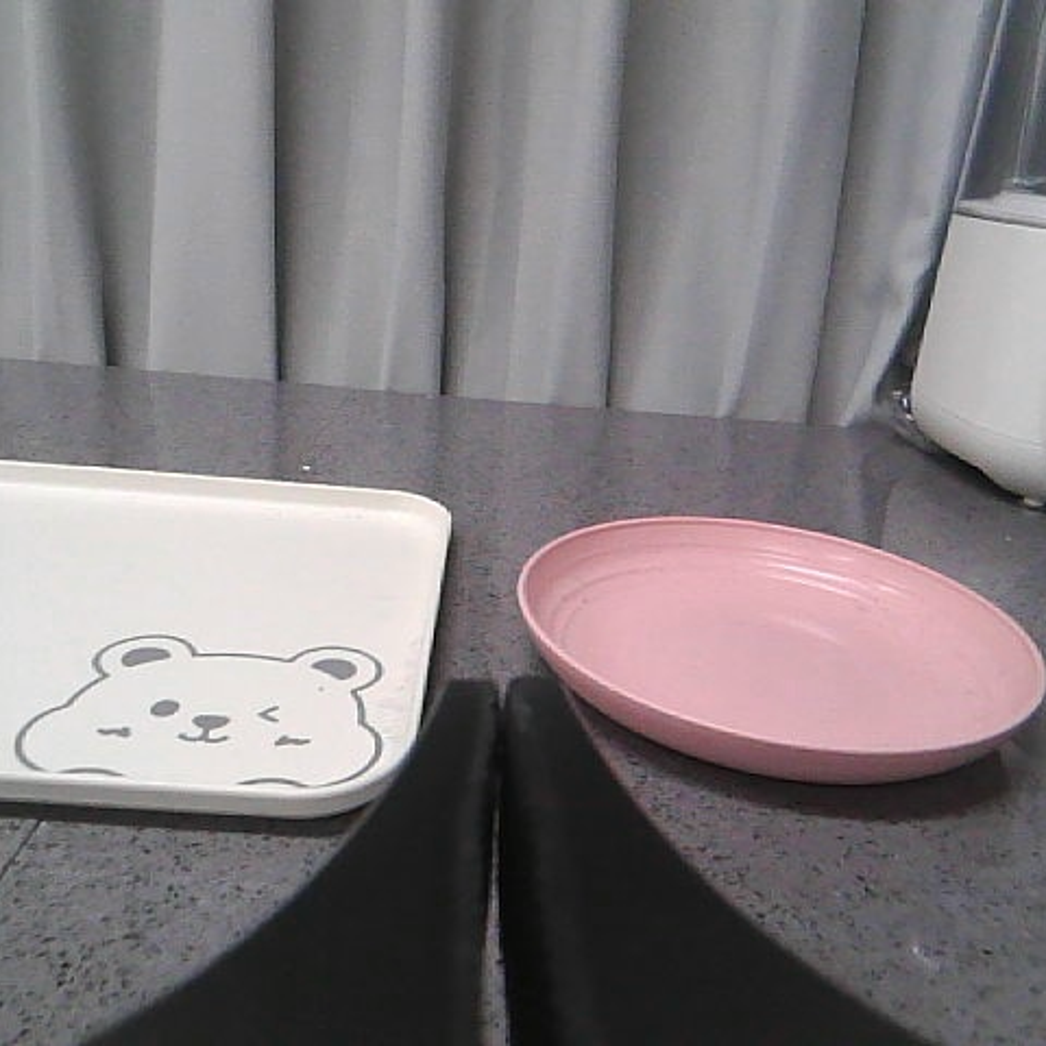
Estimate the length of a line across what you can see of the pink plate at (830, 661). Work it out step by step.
Physical span ≈ 18.6 cm
Edges: (519, 599), (1040, 704)
Span in the image = sqrt((1040 - 519)^2 + (704 - 599)^2) = 531 px
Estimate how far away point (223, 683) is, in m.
0.39
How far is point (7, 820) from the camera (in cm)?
31.4
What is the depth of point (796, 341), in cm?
81.3
